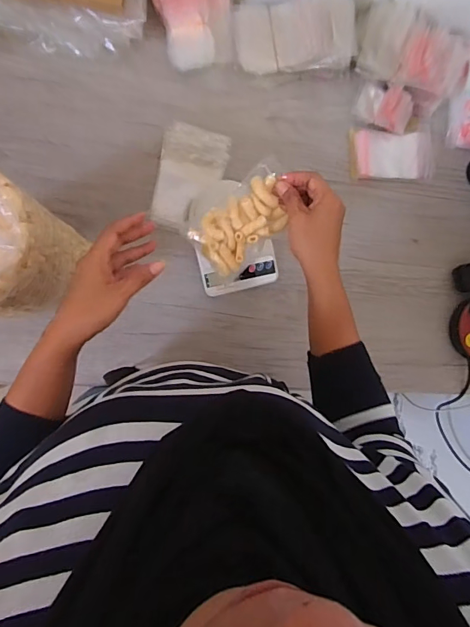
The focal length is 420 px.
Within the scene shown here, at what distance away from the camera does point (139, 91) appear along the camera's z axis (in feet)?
2.347

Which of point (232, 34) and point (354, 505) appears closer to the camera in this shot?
point (354, 505)

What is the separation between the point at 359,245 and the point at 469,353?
0.281m

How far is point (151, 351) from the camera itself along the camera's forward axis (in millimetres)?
714

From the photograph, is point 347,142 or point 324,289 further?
point 347,142

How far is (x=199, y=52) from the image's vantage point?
0.706 metres

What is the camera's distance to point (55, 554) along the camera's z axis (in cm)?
22.9

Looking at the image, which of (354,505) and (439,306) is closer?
(354,505)

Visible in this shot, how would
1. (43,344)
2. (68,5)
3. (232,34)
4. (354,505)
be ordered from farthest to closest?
(232,34), (68,5), (43,344), (354,505)

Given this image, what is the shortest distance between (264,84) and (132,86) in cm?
23.0

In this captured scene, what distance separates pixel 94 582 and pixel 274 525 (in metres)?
0.101

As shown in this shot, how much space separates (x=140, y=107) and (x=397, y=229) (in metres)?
0.502

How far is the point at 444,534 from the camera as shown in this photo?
0.263 m

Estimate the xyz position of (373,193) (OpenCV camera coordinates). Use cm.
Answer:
(25.1, -21.7, 75.7)

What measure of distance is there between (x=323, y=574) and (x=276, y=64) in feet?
2.477

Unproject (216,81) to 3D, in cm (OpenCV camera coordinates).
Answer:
(-3.2, -40.6, 73.1)

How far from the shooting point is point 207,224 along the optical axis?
51.5 cm

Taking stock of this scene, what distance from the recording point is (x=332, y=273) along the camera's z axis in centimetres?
47.6

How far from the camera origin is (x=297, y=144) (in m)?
0.762

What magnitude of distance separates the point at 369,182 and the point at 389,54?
8.34 inches

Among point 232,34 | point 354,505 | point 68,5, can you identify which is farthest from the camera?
point 232,34

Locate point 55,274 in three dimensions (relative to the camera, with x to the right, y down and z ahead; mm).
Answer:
(-234, -51, 544)

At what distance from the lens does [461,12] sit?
80.8 cm
